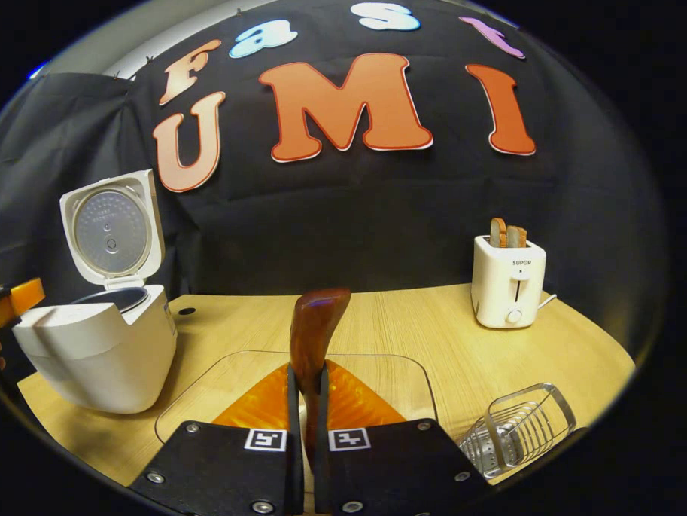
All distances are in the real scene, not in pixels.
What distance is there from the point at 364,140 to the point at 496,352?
63.4 cm

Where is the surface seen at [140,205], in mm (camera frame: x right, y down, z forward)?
(-435, -136, 377)

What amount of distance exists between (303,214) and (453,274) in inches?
19.64

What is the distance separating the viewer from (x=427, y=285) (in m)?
0.72

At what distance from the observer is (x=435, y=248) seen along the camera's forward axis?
2.221ft

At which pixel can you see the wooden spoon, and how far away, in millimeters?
(314, 328), 106 millimeters

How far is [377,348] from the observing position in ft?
1.47

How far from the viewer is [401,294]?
0.70 meters

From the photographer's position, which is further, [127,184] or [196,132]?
[196,132]

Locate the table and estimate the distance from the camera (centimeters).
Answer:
(424, 336), 47.1 centimeters

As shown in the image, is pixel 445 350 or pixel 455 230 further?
pixel 455 230

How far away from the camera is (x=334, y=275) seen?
0.74 m

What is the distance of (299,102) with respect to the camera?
543 millimetres

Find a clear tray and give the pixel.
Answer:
(199, 395)

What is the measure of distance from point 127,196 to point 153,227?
106mm

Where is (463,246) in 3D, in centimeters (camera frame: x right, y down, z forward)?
(36.3, -3.8, 66.1)

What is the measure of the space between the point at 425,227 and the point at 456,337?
35.3 cm

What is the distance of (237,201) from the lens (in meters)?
0.68

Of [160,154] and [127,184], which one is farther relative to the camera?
[160,154]

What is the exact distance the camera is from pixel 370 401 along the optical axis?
0.09 meters
